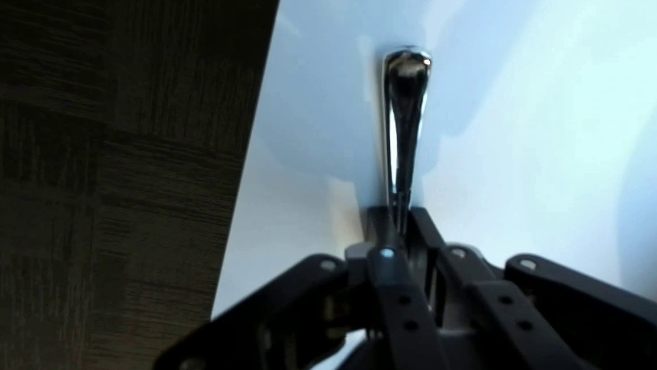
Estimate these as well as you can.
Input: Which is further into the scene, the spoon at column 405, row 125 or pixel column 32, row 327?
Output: pixel column 32, row 327
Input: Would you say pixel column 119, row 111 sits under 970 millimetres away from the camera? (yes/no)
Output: yes
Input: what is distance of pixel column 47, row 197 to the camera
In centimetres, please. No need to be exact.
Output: 78 centimetres
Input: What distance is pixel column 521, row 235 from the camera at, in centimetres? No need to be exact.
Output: 18 centimetres
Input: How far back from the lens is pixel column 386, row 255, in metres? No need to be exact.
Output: 0.13 metres
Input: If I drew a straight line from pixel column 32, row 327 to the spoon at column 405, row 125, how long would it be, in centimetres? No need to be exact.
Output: 103 centimetres
